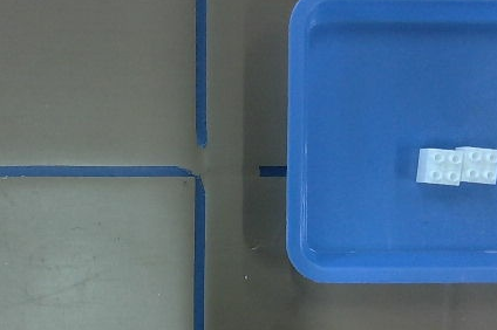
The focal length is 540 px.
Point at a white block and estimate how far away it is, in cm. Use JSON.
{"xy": [440, 165], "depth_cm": 49.5}
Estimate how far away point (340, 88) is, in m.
0.509
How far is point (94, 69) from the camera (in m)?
0.509
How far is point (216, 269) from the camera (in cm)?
52.1
